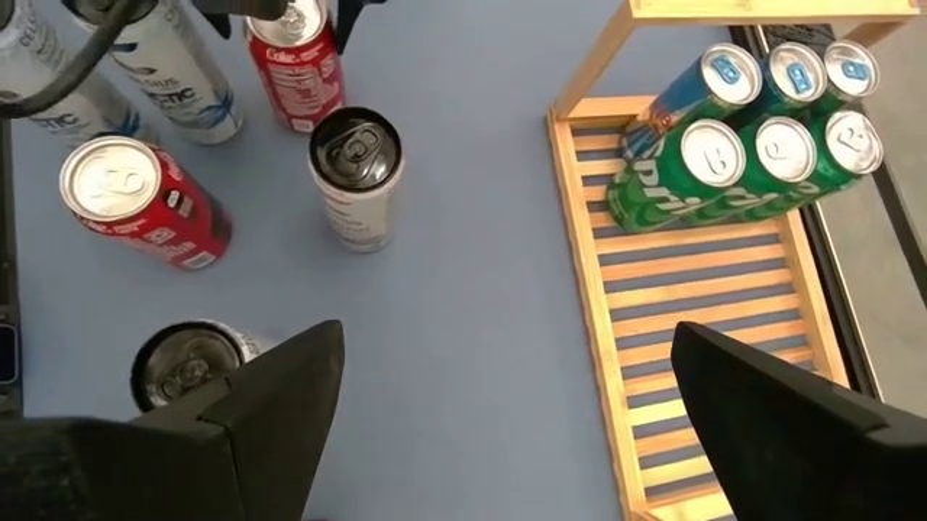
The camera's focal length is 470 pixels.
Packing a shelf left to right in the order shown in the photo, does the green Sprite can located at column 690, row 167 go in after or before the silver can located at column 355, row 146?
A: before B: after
B
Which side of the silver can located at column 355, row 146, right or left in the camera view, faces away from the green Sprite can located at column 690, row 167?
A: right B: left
B
